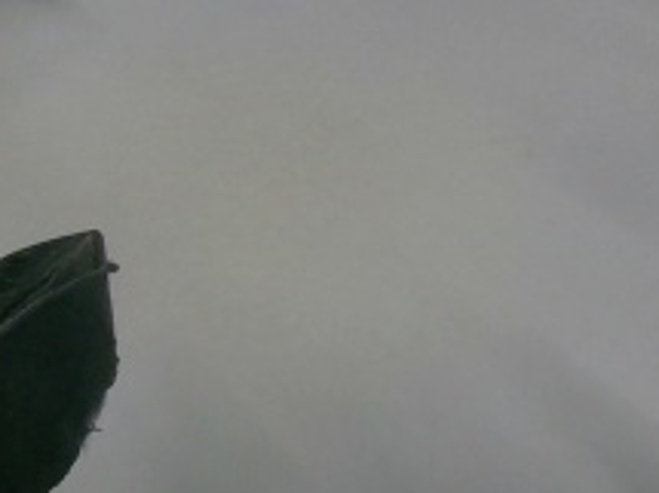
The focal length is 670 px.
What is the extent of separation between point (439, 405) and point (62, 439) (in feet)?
0.378

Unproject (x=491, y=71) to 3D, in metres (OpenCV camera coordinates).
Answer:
(0.073, -0.079, 0.294)

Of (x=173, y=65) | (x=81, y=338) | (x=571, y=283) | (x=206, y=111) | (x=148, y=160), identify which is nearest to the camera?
(x=81, y=338)

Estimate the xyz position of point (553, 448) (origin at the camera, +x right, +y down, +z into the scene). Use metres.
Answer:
(0.055, 0.049, 0.161)

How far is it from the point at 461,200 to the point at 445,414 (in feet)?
0.282

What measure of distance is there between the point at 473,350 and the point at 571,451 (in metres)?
0.036

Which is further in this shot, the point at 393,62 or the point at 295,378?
the point at 393,62

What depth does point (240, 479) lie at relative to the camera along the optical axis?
0.156 m

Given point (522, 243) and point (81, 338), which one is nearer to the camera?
point (81, 338)

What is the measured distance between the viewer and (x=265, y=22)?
324mm

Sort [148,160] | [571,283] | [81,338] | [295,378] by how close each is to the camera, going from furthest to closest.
1. [148,160]
2. [571,283]
3. [295,378]
4. [81,338]

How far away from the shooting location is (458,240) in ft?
0.704

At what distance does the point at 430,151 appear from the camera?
0.819 ft

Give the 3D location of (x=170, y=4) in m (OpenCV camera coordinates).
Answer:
(-0.080, -0.122, 0.336)

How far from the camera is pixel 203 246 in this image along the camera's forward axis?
21.1 cm

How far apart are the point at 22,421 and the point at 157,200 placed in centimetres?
16.9

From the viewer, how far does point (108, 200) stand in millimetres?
227

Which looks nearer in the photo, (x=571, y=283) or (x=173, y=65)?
(x=571, y=283)

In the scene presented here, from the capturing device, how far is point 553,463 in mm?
158

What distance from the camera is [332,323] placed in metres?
0.189

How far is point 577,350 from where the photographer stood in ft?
0.598

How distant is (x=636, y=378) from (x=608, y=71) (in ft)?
0.569

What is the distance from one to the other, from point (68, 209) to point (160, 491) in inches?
4.24
